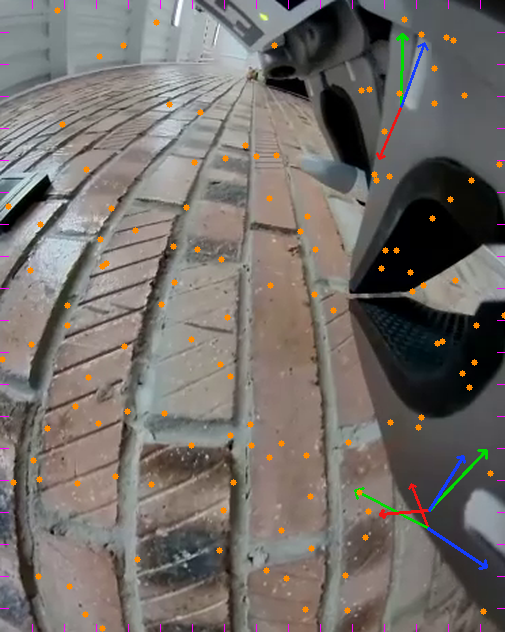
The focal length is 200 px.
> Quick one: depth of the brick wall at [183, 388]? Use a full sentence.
From the viewpoint of this photo, the brick wall at [183, 388] is 11.4 centimeters away.
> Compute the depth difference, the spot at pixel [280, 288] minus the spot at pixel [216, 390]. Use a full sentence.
Subtracting the depth of the spot at pixel [216, 390] from that of the spot at pixel [280, 288] gives 4.4 centimeters.
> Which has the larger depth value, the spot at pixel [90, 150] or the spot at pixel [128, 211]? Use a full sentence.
Comparing the spot at pixel [128, 211] and the spot at pixel [90, 150], the more distant object is the spot at pixel [90, 150].
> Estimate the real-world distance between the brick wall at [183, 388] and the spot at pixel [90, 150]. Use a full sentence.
The distance from the brick wall at [183, 388] to the spot at pixel [90, 150] is 34.2 centimeters.
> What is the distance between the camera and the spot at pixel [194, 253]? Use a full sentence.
The depth at the spot at pixel [194, 253] is 15.7 centimeters.
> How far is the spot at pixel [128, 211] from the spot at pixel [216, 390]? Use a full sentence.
The spot at pixel [216, 390] lies at a distance from the spot at pixel [128, 211] of about 17.2 centimeters.
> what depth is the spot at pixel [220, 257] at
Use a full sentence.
Along the camera's viewing axis, the spot at pixel [220, 257] is 16.2 centimeters out.
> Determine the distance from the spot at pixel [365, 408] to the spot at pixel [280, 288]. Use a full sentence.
The actual distance between the spot at pixel [365, 408] and the spot at pixel [280, 288] is close to 11.4 centimeters.
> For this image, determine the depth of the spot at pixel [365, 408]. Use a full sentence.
The depth at the spot at pixel [365, 408] is 13.7 centimeters.
